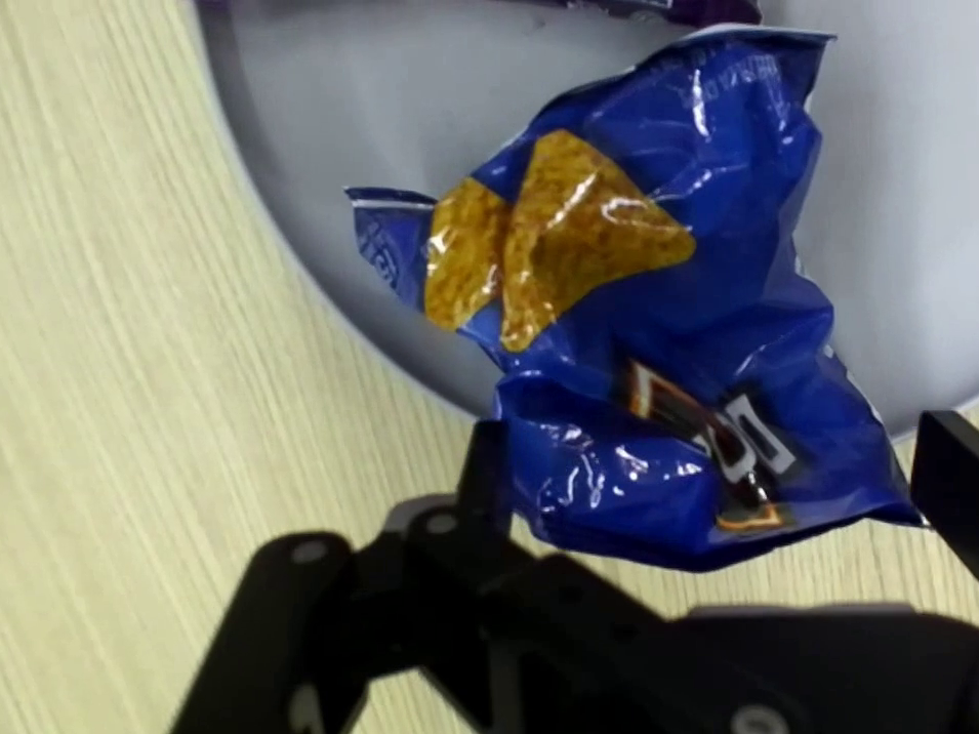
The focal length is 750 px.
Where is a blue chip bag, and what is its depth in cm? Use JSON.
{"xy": [600, 257], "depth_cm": 15.6}
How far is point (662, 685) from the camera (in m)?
0.074
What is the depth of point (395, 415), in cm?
23.9
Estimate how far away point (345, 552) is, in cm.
10.6
